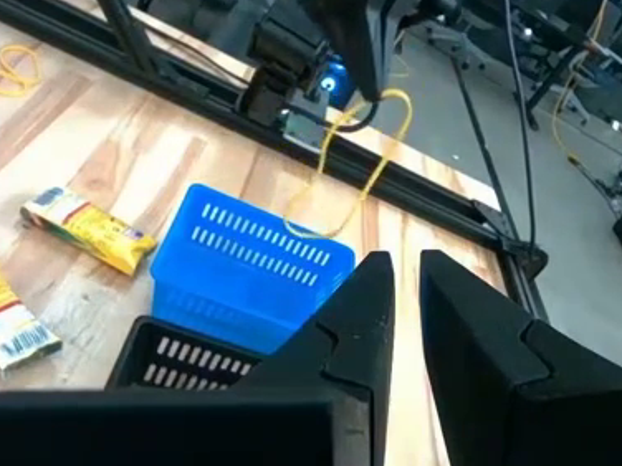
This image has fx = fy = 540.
end effector aim correction toward the yellow crayon packet at column 17, row 339:
left by 21.6 cm, down by 13.8 cm
forward fingertip travel left to the yellow crayon packet at column 17, row 339:
16.6 cm
sideways offset of the slotted blue plastic tray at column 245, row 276 from fingertips:
left by 11.7 cm
